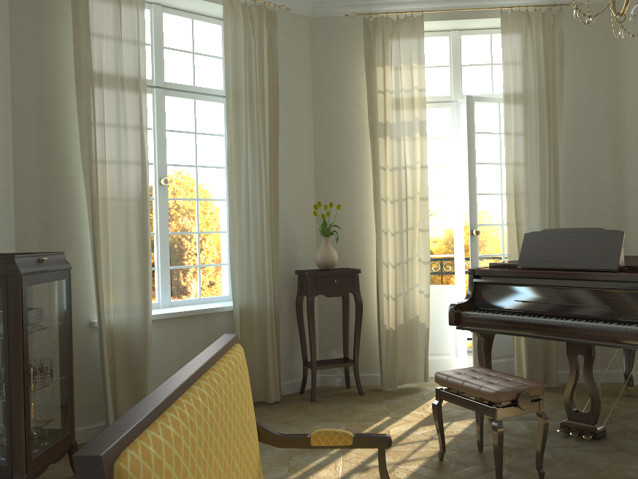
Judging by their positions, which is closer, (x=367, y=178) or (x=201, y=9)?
(x=201, y=9)

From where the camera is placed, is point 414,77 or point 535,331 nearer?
point 535,331

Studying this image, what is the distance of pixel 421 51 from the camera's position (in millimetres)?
5869

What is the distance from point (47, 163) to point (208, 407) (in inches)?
132

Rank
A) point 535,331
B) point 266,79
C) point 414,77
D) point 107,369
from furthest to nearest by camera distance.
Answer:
1. point 414,77
2. point 266,79
3. point 107,369
4. point 535,331

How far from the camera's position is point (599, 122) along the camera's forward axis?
5952 millimetres

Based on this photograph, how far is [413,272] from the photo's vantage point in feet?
19.6

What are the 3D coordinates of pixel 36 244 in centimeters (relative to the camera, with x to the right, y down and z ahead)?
(-194, 4, 445)

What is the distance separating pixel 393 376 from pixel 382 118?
2346 millimetres

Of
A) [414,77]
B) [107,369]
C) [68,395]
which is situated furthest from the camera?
[414,77]

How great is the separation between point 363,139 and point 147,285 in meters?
2.51

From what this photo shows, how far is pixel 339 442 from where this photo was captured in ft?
7.87

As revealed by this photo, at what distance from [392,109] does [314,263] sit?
1597mm

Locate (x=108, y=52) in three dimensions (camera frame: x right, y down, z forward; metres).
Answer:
(-1.51, -1.35, 4.64)

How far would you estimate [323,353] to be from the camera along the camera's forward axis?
6143mm

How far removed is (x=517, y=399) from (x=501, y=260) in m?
2.73

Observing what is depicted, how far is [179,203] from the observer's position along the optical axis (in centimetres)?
553

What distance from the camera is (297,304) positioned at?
582 cm

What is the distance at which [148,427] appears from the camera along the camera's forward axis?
1354mm

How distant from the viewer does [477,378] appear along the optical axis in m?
3.89

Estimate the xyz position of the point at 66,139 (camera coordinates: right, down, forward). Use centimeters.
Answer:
(-179, -71, 458)

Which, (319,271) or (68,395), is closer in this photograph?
(68,395)

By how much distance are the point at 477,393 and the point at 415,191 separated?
8.52 ft
